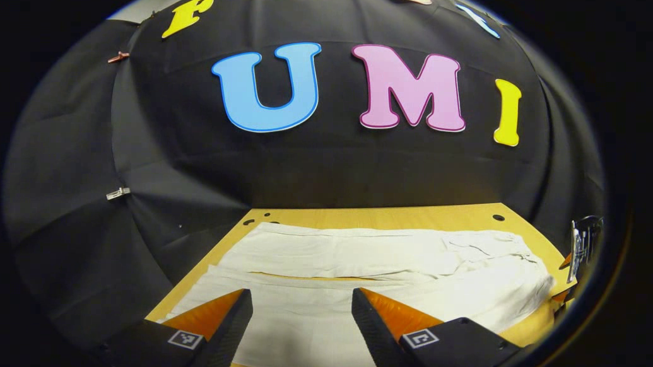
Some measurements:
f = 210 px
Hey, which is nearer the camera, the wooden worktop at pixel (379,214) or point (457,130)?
Closer: point (457,130)
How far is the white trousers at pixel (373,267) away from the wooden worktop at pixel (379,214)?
About 10.8in.
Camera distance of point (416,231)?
Point (416,231) sits about 21.7in away.
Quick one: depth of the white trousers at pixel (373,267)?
About 16.9in from the camera.
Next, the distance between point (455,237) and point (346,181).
Around 15.6in, point to point.
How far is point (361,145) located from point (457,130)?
Best guess: 12.6in.
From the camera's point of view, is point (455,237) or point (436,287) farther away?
My answer is point (455,237).
